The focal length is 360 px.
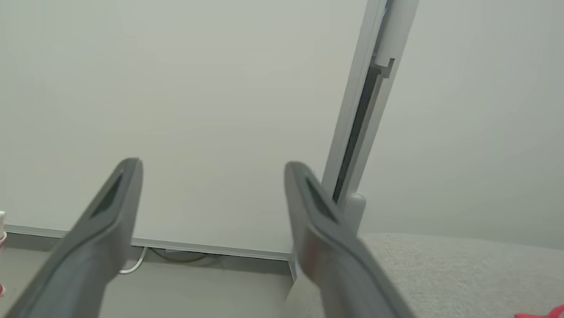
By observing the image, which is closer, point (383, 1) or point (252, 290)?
point (383, 1)

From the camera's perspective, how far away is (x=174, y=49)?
565 mm

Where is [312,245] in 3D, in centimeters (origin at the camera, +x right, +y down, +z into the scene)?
(0.7, 2.0, 8.5)

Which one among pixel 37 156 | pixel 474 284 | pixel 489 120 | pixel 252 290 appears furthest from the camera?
pixel 252 290

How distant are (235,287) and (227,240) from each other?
0.351ft

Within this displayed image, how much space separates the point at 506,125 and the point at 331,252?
734mm

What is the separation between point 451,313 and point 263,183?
1.375 ft

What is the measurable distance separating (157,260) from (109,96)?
1.296 feet

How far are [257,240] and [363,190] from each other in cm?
23.6

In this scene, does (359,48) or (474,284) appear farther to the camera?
(359,48)

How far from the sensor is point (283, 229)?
750 mm

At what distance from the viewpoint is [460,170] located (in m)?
0.735

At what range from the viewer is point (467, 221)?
79.3cm

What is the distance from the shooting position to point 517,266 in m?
0.409

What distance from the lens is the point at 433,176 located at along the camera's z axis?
73.5 centimetres

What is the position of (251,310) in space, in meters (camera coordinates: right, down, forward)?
(-0.063, 0.305, 0.725)

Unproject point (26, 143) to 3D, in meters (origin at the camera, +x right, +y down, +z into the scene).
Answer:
(-0.473, -0.028, 0.596)

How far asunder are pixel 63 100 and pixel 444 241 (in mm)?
612

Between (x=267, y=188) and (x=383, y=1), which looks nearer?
(x=383, y=1)

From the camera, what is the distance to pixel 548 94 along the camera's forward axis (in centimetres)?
68.3

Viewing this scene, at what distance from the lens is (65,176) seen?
637mm

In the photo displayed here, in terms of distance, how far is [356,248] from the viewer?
0.080 meters

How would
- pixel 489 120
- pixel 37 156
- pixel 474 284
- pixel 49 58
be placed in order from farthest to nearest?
pixel 489 120 → pixel 37 156 → pixel 49 58 → pixel 474 284
